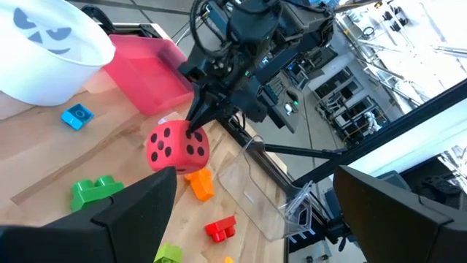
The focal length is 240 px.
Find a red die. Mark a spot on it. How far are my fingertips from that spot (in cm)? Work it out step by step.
Where the fingertips would meet: at (257, 175), depth ≈ 11.0 cm
Red die: at (177, 149), depth ≈ 37.0 cm
Ahead = object depth - fingertip depth = 37.0 - 11.0 = 26.0 cm
Right of the fingertips ≈ -10.0 cm
Down from the fingertips ≈ 0.5 cm
Total distance = sqrt(ahead^2 + right^2 + down^2) = sqrt(26.0^2 + (-10.0)^2 + 0.5^2) = 27.9 cm
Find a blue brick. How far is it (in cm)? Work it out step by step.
Location: (76, 116)
Edge pixels: (68, 124), (85, 108)
Apparent span = sqrt((85 - 68)^2 + (124 - 108)^2) = 23 px
Real span ≈ 3.7 cm
Depth = focal length * real span / apparent span = 240 * 3.7 / 23 = 38.6 cm
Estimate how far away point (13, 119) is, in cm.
32.9
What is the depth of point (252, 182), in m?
0.708
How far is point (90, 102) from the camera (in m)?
0.446
